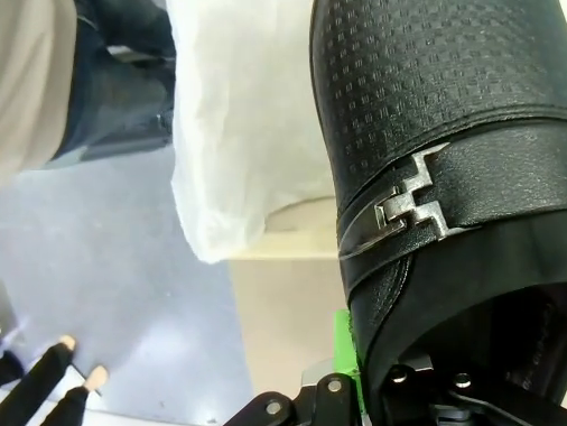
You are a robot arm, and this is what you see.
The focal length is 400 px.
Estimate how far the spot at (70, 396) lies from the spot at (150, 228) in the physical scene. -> ~0.95m
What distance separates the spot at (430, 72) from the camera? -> ~0.10m
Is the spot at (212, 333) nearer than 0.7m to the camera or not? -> nope
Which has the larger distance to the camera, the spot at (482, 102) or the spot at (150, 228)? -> the spot at (150, 228)
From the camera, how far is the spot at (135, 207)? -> ~1.39m
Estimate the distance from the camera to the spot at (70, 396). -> ~1.56m
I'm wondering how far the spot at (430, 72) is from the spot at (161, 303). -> ~1.53m
